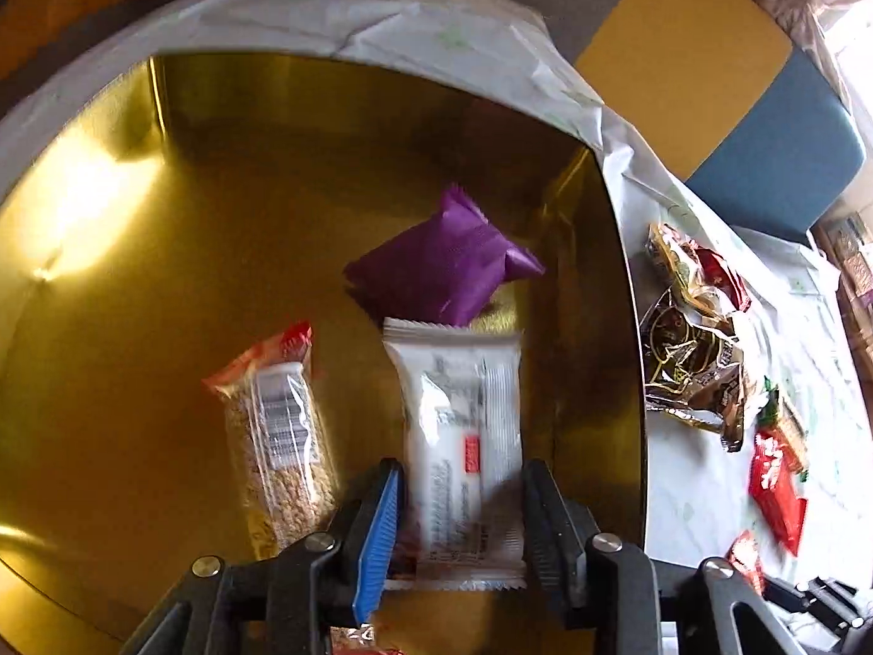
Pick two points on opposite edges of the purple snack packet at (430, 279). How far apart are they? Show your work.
True size ≈ 5.6 cm
Endpoints: (383, 317), (497, 228)
Apparent size = sqrt((497 - 383)^2 + (317 - 228)^2) = 145 px
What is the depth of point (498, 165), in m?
0.199
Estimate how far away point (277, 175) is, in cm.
16.5
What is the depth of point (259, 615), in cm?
5.9
